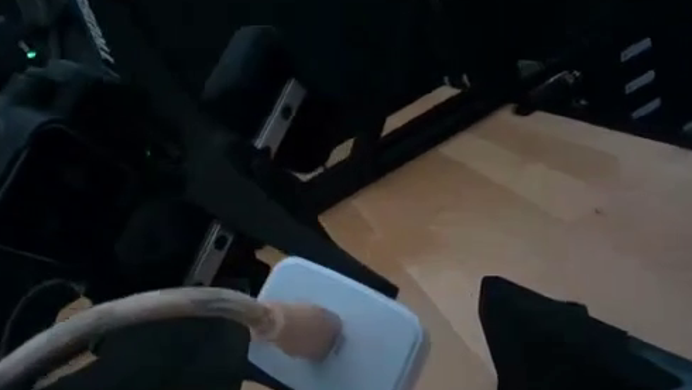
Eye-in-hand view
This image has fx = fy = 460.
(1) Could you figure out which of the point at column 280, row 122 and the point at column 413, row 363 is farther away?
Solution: The point at column 280, row 122
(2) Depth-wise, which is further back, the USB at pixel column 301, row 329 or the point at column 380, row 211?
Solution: The point at column 380, row 211
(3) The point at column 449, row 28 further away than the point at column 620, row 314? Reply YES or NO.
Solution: YES
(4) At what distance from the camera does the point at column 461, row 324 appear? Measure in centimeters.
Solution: 35.7cm
